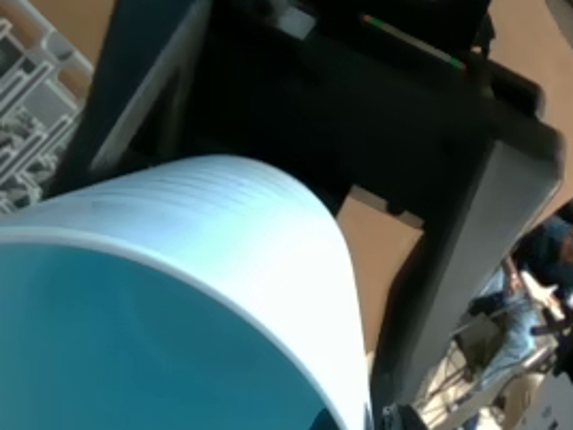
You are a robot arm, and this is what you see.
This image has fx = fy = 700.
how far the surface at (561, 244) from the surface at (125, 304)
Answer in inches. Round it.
approximately 146 in
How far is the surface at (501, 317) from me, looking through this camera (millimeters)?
approximately 3555 mm
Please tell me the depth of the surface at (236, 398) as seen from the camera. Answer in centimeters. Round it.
approximately 14 cm
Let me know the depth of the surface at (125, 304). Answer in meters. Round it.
approximately 0.14 m
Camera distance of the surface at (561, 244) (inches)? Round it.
approximately 139 in
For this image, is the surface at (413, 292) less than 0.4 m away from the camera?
yes
